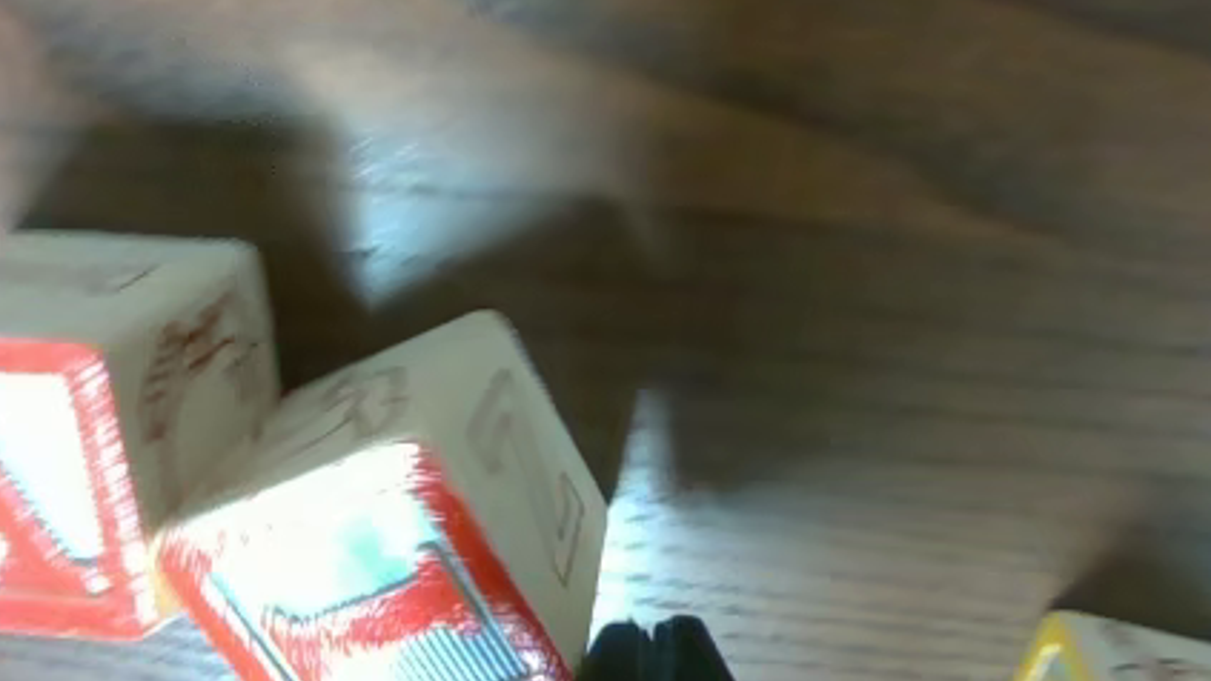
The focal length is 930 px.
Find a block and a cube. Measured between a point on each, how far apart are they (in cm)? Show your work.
Block: at (12, 396), depth: about 7.7 cm
Cube: at (382, 556), depth: about 8.2 cm
Difference in the image plane: about 3.3 cm
Depth difference = 8.2 - 7.7 = 0.5 cm
Straight-line distance = sqrt(difference in the image plane^2 + depth difference^2) = sqrt(3.3^2 + 0.5^2) = 3.3 cm
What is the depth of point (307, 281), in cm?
10.4
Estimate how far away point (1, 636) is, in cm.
12.8
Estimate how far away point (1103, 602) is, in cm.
11.4
